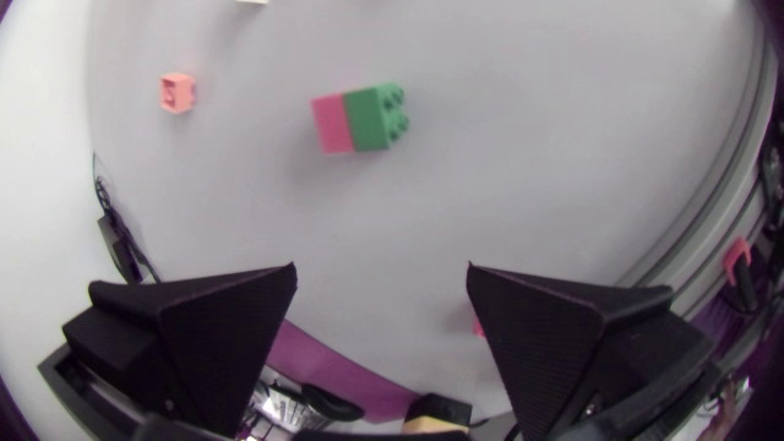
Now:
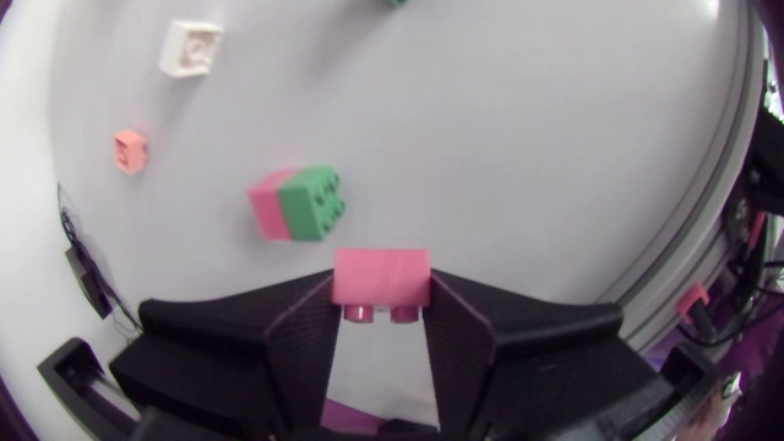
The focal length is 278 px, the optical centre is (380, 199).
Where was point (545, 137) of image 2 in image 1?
[600, 64]
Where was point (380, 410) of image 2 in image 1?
[415, 384]
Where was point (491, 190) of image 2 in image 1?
[554, 112]
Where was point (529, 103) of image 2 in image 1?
[582, 31]
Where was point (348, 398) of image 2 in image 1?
[381, 367]
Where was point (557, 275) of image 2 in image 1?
[616, 215]
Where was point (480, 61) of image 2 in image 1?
out of view
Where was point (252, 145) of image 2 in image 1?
[313, 68]
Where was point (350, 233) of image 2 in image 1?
[412, 157]
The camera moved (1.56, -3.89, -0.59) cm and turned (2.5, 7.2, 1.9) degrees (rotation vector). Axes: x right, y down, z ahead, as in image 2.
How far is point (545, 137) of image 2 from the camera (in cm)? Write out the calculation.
Same point in image 1: (600, 64)
Lens distortion: too large to triangulate
Estimated depth ~ 12.3 cm
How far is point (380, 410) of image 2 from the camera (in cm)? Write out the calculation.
Same point in image 1: (415, 384)
Lens distortion: too large to triangulate
Estimated depth ~ 29.1 cm
